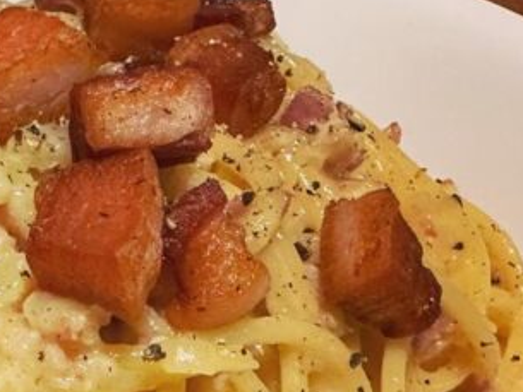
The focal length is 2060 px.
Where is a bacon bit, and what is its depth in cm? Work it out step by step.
Pixel: (100, 231)
Edge pixels: (91, 303), (112, 154)
Apparent size = sqrt((112 - 91)^2 + (303 - 154)^2) = 150 px
Real size: about 2.0 cm
Distance from the camera = focal length * real size / apparent size = 2060 * 2.0 / 150 = 27.5 cm
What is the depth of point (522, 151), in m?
0.35
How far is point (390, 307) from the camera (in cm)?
29.7
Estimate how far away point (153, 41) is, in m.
0.31
